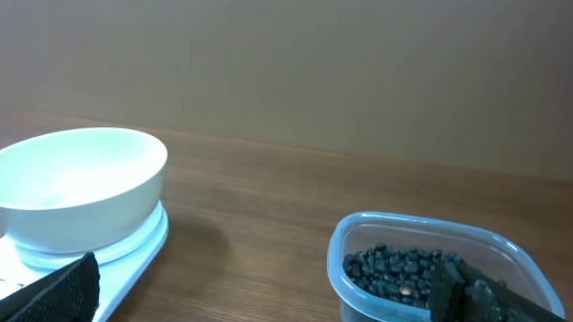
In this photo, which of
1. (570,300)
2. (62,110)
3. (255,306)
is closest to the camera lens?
(255,306)

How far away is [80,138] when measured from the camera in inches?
15.36

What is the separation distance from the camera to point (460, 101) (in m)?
0.557

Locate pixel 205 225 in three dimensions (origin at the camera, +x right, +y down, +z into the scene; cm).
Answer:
(-9.7, 7.7, 42.0)

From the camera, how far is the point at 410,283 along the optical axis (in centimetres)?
28.7

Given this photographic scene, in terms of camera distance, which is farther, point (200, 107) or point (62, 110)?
point (62, 110)

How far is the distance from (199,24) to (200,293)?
0.436 meters

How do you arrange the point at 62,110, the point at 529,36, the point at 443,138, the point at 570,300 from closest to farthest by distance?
the point at 570,300
the point at 529,36
the point at 443,138
the point at 62,110

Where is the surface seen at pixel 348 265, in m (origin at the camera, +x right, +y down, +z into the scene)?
(0.053, 0.090, 0.309)

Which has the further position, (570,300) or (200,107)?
(200,107)

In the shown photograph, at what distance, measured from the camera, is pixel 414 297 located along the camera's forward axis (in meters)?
0.274

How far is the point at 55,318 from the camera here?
75mm

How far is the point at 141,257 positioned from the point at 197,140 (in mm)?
328

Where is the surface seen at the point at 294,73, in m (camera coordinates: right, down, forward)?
(0.013, -0.146, 0.586)

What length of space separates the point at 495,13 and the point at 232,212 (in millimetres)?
454

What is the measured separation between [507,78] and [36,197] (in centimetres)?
63.4

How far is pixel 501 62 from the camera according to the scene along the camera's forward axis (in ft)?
1.713

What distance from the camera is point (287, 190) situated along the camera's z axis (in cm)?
50.5

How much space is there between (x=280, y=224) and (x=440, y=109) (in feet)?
1.074

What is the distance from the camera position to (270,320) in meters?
0.311

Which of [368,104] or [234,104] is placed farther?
[234,104]

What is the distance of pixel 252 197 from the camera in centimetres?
48.4

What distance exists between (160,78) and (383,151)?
422 mm
